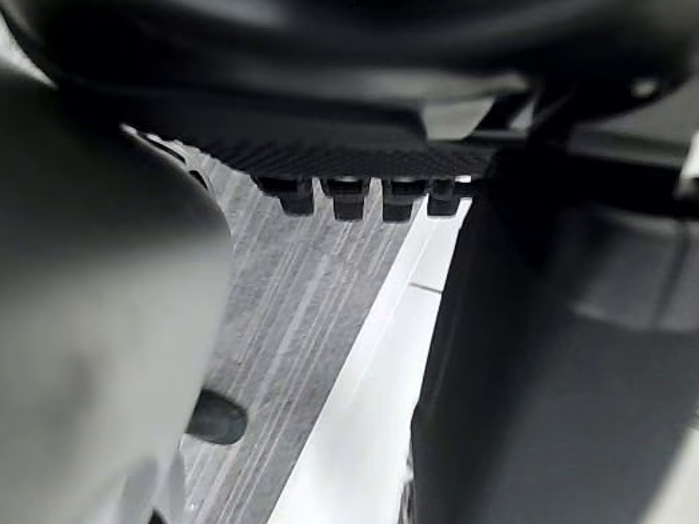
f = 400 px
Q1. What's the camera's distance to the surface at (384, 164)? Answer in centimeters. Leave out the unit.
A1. 7.4

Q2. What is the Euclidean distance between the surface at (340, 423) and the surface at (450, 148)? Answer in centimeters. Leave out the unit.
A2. 55.0

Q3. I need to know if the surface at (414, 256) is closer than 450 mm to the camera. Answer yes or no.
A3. no

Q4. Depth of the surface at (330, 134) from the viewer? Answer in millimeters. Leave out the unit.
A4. 62

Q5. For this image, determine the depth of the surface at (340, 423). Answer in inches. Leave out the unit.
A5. 21.8

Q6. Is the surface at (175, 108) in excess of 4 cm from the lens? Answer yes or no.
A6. yes

